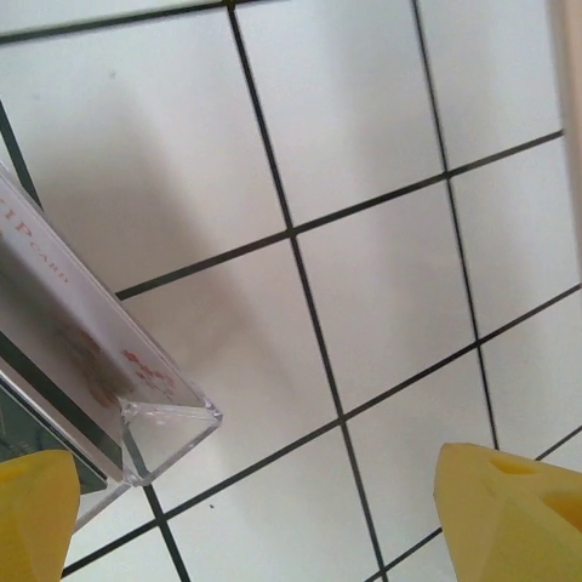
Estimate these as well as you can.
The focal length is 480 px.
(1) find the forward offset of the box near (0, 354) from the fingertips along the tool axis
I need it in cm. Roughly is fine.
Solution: 4
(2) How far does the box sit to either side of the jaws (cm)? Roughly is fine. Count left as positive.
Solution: +7
